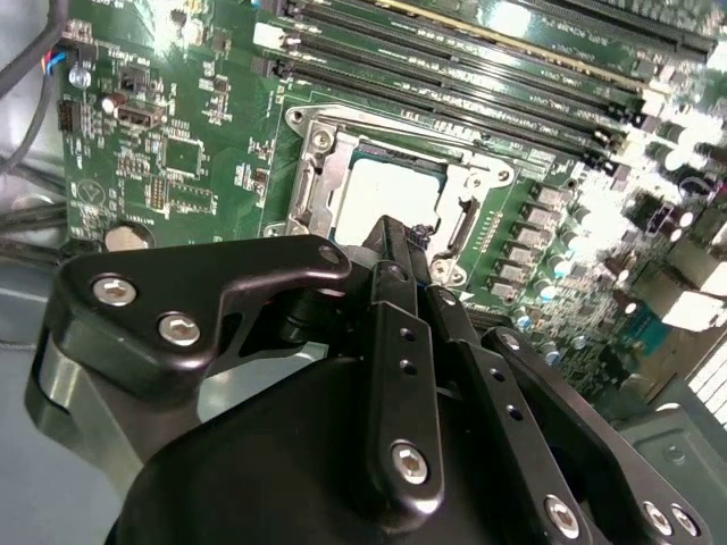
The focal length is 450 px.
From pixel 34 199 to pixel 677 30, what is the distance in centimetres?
29.1

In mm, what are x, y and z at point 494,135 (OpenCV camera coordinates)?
(56, -57, 190)

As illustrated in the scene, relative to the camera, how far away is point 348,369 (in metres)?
0.086

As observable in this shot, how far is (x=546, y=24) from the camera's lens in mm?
170

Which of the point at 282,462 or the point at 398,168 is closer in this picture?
the point at 282,462

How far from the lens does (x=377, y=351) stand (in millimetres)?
84

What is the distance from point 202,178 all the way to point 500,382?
16.2cm

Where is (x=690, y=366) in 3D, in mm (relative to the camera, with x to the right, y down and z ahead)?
(160, 47, 216)

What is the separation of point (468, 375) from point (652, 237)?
0.579 ft

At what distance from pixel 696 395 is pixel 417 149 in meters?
0.175

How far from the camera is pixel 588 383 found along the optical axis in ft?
0.876

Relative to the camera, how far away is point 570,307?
239 millimetres

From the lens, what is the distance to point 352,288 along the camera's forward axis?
0.112 metres

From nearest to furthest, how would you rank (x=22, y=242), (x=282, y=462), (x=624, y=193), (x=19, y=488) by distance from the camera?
(x=282, y=462) < (x=19, y=488) < (x=624, y=193) < (x=22, y=242)

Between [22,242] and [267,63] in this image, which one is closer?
[267,63]

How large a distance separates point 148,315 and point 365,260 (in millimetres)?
71

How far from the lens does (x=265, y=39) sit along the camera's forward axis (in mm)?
157

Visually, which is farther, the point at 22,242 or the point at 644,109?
the point at 22,242

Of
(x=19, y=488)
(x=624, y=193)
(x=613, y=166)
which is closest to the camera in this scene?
(x=19, y=488)

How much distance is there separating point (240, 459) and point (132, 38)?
0.177 meters

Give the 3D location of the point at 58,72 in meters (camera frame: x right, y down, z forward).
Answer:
(-0.124, -0.081, 0.182)

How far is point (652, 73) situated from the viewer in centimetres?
17.9

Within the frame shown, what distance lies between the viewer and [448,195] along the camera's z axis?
198 mm
